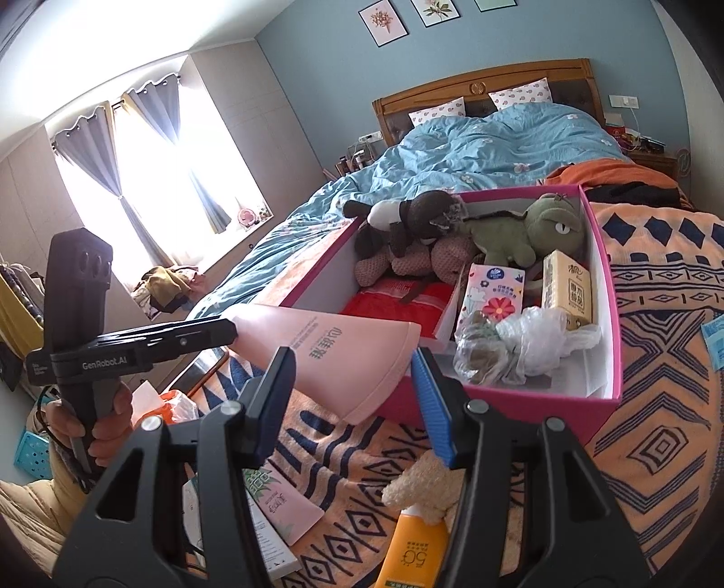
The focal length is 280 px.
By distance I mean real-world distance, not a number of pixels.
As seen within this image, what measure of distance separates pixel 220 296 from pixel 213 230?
1640 millimetres

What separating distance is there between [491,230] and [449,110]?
5.951ft

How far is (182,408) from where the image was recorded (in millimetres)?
316

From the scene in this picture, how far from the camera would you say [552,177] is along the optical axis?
62.0 cm

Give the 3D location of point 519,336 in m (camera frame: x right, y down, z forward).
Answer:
(0.112, 0.035, 0.158)

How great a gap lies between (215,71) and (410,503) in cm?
301.0

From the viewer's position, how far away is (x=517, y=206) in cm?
26.7

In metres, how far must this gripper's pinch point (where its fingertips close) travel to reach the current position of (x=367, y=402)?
0.023

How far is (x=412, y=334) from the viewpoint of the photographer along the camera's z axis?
0.126m

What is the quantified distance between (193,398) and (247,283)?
2.083ft

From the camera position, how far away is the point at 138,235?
5.917 ft

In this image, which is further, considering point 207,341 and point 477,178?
point 477,178

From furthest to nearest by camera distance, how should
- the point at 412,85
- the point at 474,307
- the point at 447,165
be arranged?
1. the point at 412,85
2. the point at 447,165
3. the point at 474,307

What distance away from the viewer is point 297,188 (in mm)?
2657

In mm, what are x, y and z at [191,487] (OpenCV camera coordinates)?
(-189, 242, 223)

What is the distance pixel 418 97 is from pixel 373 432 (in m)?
2.223

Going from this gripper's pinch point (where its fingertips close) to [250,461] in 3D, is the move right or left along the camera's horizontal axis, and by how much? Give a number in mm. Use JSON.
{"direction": "left", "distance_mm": 28}

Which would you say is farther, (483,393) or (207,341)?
(207,341)

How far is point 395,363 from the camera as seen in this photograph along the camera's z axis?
0.117 m

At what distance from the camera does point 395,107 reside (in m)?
1.901

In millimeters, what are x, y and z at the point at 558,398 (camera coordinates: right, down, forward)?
(99, 54, 97)

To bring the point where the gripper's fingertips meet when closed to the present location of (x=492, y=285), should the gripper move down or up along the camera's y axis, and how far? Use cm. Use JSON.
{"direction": "up", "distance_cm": 3.5}

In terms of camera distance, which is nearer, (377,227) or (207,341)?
(207,341)

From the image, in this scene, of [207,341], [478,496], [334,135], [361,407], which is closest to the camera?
[478,496]

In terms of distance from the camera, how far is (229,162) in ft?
7.387

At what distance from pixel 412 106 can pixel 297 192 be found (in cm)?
140.0

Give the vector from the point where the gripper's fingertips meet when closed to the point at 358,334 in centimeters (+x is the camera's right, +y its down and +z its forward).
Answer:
(0.2, -1.2, 0.2)
